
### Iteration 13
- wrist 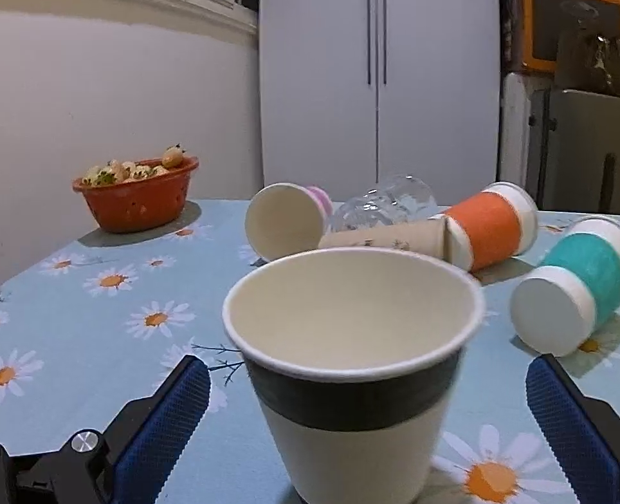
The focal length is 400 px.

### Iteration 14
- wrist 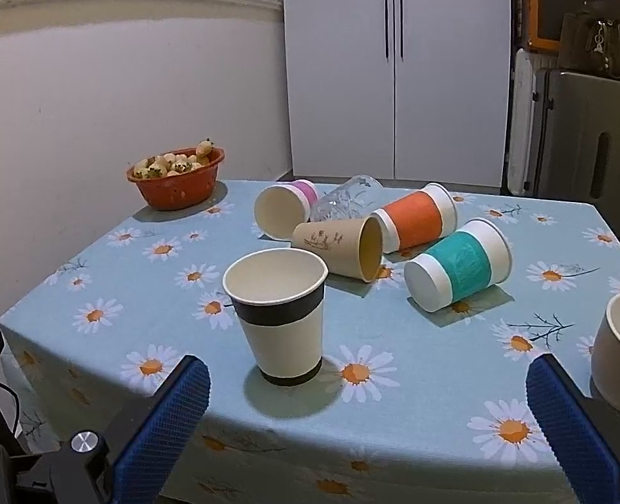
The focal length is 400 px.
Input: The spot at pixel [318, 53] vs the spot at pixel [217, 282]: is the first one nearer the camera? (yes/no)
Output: No
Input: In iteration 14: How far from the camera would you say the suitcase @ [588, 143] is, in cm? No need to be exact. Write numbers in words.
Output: Ninety-eight centimetres
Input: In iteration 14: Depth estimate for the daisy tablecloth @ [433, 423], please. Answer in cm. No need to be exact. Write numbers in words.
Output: Twenty-six centimetres
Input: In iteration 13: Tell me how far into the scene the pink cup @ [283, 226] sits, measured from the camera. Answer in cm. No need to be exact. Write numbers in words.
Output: Thirty-five centimetres
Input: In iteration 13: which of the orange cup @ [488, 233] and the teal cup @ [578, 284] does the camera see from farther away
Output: The orange cup
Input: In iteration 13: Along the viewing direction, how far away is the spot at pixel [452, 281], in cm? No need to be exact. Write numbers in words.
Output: Twelve centimetres
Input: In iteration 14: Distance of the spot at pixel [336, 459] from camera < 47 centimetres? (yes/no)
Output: Yes
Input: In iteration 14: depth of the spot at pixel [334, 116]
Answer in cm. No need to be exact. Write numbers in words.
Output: One hundred seventy-six centimetres
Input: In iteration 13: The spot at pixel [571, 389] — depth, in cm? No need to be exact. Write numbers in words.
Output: Eight centimetres
